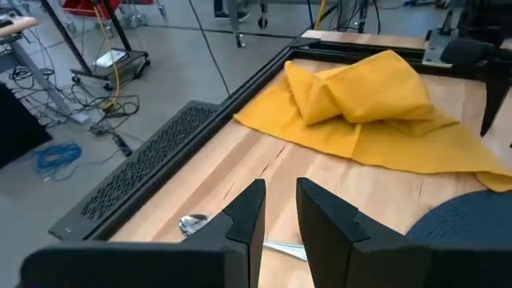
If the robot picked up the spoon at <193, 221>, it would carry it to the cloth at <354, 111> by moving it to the right in the frame.
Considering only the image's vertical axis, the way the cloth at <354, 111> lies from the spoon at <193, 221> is up.
